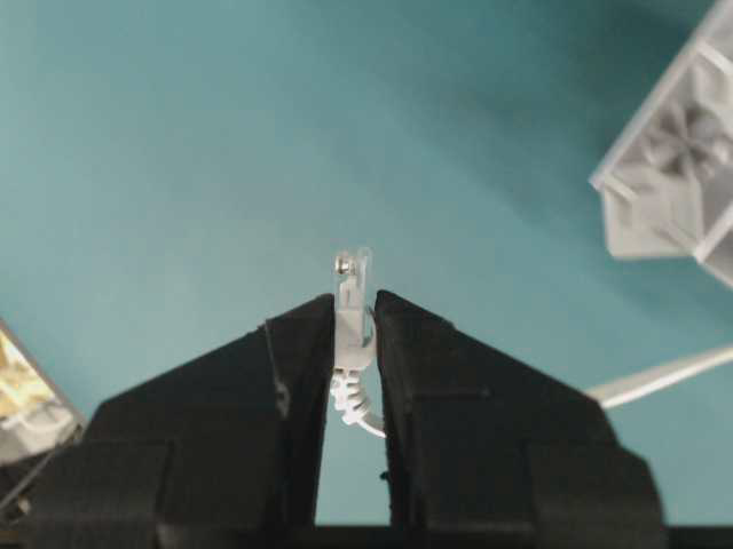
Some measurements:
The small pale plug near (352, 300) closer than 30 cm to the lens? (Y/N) Y.
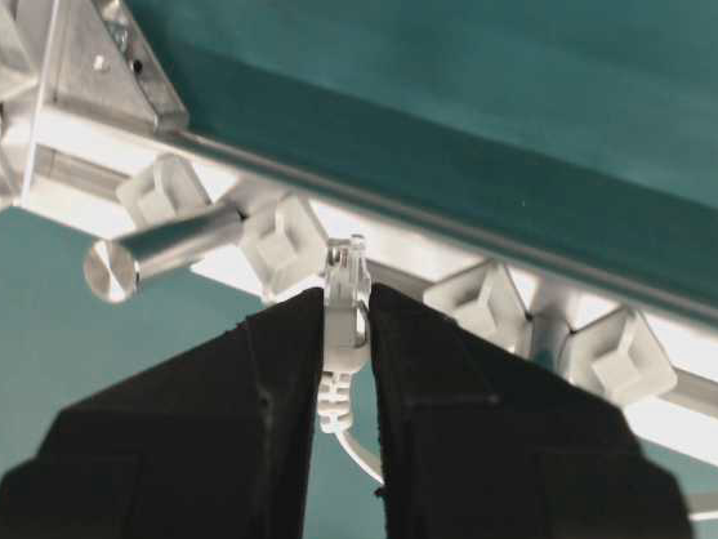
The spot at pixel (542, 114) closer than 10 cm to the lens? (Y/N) N.
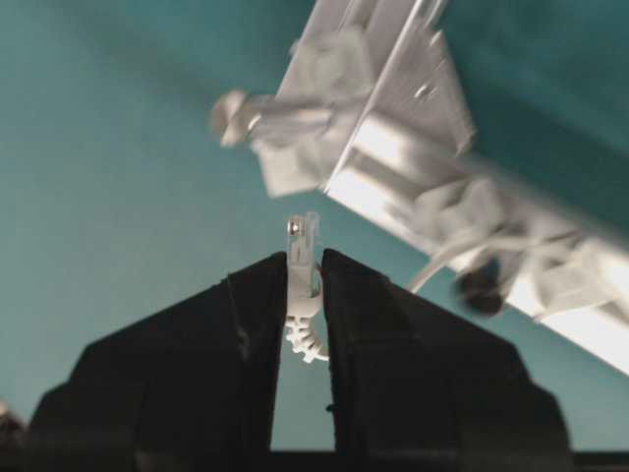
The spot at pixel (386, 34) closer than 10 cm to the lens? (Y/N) N.
